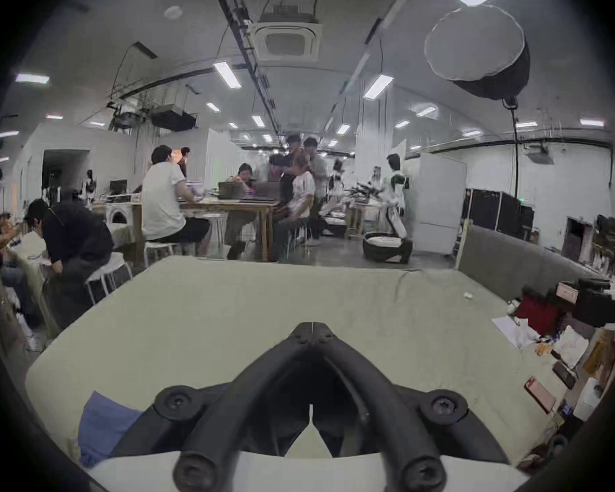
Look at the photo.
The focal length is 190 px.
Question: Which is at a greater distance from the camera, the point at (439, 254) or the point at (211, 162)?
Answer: the point at (211, 162)

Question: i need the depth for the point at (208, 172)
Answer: 5.90 m

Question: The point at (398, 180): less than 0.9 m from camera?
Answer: nope

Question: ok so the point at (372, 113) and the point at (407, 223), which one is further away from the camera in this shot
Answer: the point at (372, 113)

